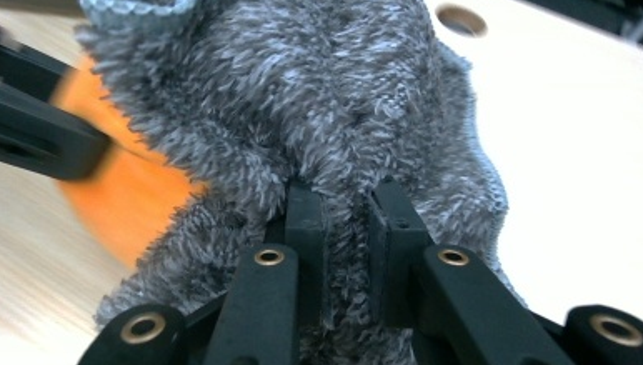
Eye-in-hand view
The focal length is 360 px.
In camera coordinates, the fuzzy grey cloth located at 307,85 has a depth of 3.6 in.
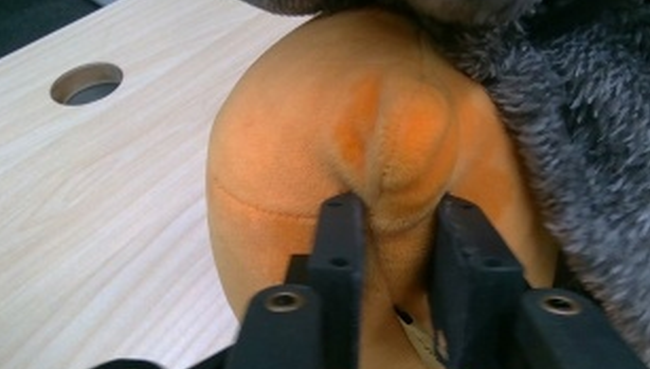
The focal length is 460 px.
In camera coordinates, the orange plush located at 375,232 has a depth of 3.8 in.
